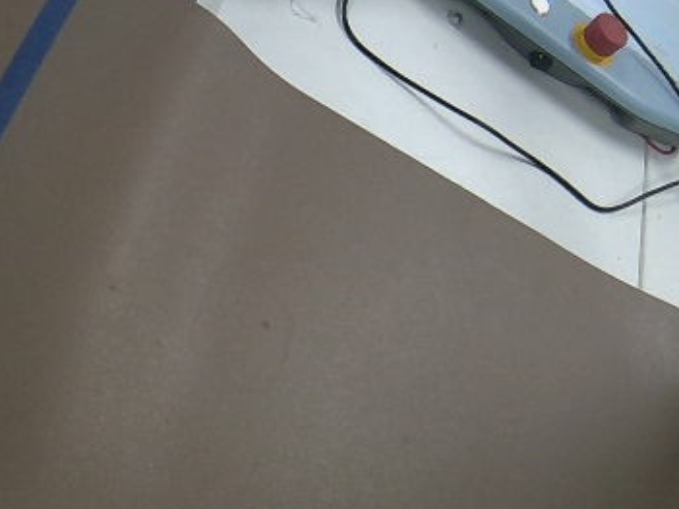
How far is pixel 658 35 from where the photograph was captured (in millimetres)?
740

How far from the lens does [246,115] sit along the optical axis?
38.2cm

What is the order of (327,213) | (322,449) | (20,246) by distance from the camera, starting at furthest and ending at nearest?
(327,213)
(322,449)
(20,246)

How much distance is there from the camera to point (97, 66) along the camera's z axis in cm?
35.2

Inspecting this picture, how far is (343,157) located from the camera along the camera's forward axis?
40.0 centimetres

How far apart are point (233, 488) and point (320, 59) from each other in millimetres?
346

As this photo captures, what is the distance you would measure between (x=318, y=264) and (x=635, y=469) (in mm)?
171

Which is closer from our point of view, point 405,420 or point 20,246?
point 20,246

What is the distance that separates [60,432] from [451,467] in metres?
0.156

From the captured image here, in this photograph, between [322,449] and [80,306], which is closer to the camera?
[80,306]

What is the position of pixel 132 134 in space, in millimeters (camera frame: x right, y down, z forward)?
(-80, -46, 346)

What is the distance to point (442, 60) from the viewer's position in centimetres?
64.1

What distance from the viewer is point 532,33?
0.663m

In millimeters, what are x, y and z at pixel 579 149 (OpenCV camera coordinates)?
(170, -74, 676)

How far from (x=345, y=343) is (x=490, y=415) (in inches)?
2.82

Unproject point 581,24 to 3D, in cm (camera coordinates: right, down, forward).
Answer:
(17.1, -16.3, 68.2)

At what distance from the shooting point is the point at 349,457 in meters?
0.332

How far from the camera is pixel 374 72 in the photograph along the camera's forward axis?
0.601 meters

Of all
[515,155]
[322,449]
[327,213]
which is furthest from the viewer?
[515,155]

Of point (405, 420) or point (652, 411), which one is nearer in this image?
point (405, 420)

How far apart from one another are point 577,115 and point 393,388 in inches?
15.74

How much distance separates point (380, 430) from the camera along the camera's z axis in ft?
1.132

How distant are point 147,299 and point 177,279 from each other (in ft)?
0.049
